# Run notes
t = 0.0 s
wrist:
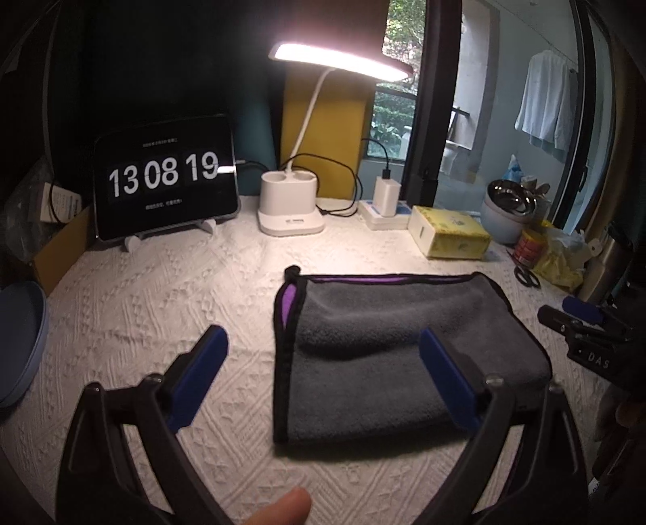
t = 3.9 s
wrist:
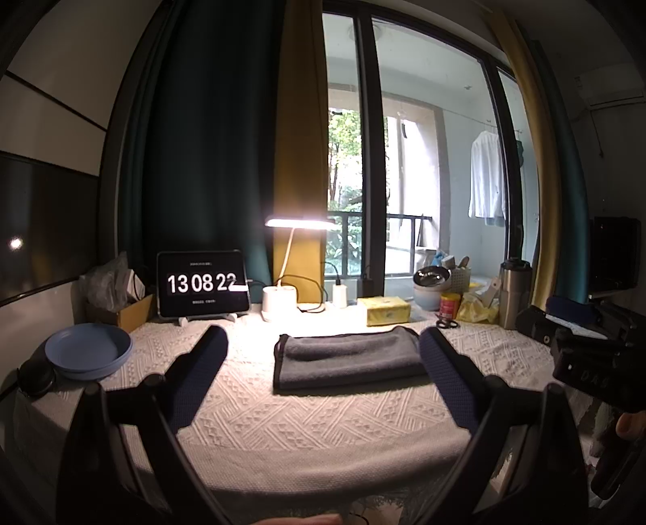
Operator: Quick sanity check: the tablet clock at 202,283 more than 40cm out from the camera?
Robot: yes
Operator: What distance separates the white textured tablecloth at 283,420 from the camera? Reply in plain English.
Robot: Around 26.0cm.
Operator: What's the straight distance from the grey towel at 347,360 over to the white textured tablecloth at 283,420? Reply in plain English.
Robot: 17.1cm or so.
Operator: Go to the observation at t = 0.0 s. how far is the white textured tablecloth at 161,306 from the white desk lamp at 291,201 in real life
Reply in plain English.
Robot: Straight line: 24.8cm.
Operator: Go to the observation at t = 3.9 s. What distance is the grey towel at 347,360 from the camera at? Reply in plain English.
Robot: I'd say 40.1cm.
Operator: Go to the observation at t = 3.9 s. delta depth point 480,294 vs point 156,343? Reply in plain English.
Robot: Point 480,294 sits 16.2cm further back.
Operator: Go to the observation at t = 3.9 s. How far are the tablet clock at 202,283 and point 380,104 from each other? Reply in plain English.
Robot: Approximately 87.2cm.
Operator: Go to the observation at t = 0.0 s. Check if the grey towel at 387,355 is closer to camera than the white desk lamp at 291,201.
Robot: yes
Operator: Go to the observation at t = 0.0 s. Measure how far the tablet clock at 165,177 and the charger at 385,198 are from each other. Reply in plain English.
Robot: Estimated: 35.6cm.
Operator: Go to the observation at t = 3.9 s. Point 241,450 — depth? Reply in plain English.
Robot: That's 19.8cm.
